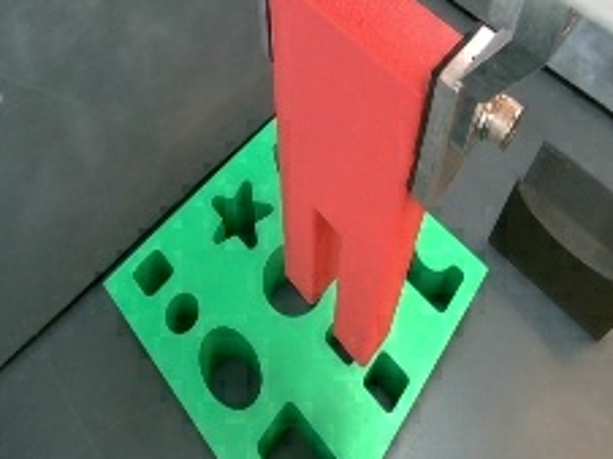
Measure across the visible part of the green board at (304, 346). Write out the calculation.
Real span ≈ 23.9 cm
Opposite edges: (139, 248), (409, 409)
Span in the image = √((409 − 139)² + (409 − 248)²) = 314 px
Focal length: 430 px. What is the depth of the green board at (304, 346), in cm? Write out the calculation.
Depth = focal length × real span / span in the image = 430 × 23.9 / 314 = 32.7 cm
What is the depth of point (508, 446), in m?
0.343
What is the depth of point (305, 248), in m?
0.224
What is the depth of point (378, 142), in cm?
13.8
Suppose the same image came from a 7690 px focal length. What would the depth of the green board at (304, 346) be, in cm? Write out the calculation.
Depth = focal length × real span / span in the image = 7690 × 23.9 / 314 = 585.3 cm
